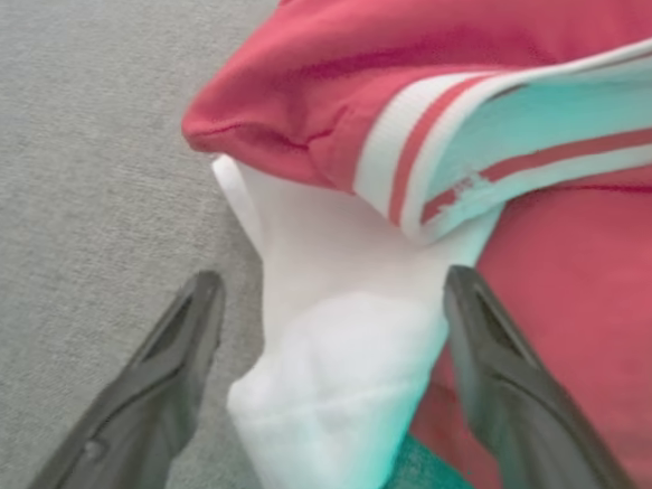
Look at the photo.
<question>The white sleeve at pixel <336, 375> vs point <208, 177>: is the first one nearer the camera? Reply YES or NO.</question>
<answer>YES</answer>
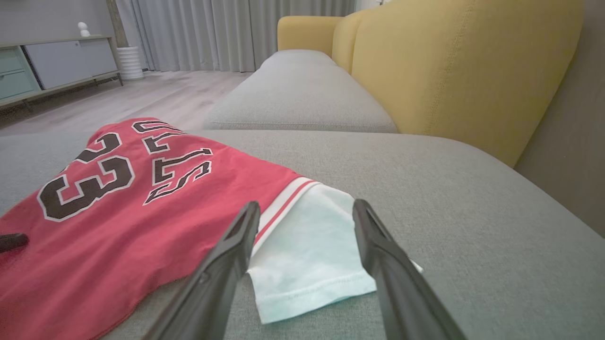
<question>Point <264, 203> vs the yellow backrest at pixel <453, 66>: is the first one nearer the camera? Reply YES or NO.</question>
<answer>YES</answer>
